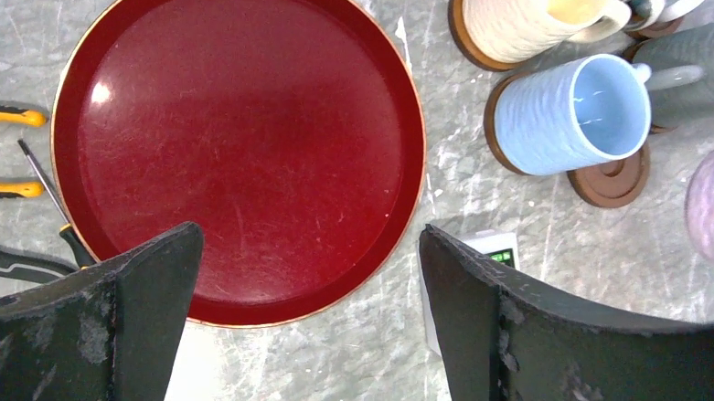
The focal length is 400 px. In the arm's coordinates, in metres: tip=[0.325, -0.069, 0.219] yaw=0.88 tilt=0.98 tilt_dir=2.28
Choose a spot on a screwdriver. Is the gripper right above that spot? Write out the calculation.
Screwdriver: at (69, 236)
Spot straight below the gripper: (260, 219)
Gap right in the image ≈ -0.144 m
Gap up in the image ≈ -0.014 m
Image right, in the arm's axes = (cos(yaw), sin(yaw)) = (cos(0.88), sin(0.88)) = (0.637, 0.771)
Image up, in the arm's axes = (-sin(yaw), cos(yaw)) = (-0.771, 0.637)
Move = gap right × image right + gap up × image up = -0.144 × (0.637, 0.771) + (-0.014) × (-0.771, 0.637) = (-0.081, -0.120) m
Target = tip + move = (0.325, -0.069) + (-0.081, -0.120) = (0.244, -0.189) m
Distance to move = √((-0.081)² + (-0.120)²) = 0.145 m
Lined up (within 0.02 m)? 0.145 ≥ 0.02, so no
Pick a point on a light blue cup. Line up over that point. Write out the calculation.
Light blue cup: at (572, 109)
Spot straight below the gripper: (260, 219)
Gap right in the image ≈ 0.237 m
Gap up in the image ≈ 0.092 m
Image right, in the arm's axes = (cos(yaw), sin(yaw)) = (cos(0.88), sin(0.88)) = (0.637, 0.771)
Image up, in the arm's axes = (-sin(yaw), cos(yaw)) = (-0.771, 0.637)
Move = gap right × image right + gap up × image up = 0.237 × (0.637, 0.771) + 0.092 × (-0.771, 0.637) = (0.080, 0.241) m
Target = tip + move = (0.325, -0.069) + (0.080, 0.241) = (0.405, 0.172) m
Distance to move = √(0.080² + 0.241²) = 0.254 m
Lined up before moving (within 0.02 m)? 0.254 ≥ 0.02, so no
